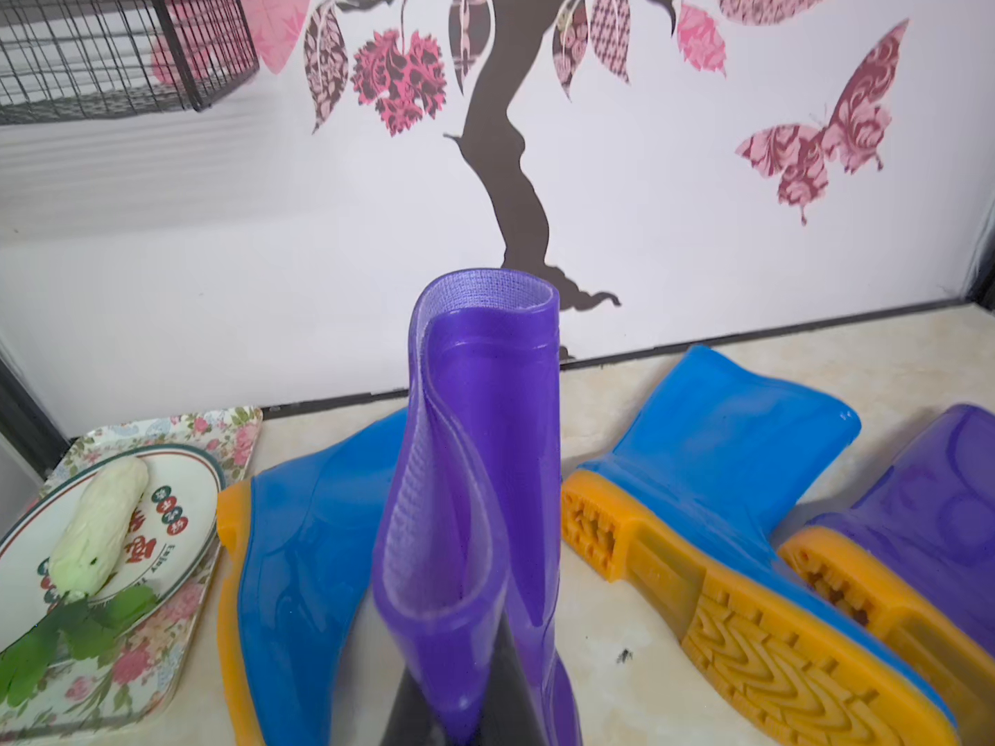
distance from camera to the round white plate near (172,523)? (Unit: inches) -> 17.0 inches
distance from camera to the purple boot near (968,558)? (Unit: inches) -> 11.9 inches
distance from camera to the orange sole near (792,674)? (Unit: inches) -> 10.1 inches
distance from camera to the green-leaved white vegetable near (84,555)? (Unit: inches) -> 14.8 inches
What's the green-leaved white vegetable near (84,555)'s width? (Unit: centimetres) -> 4.4 centimetres
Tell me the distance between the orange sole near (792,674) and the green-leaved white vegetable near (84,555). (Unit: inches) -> 19.7 inches
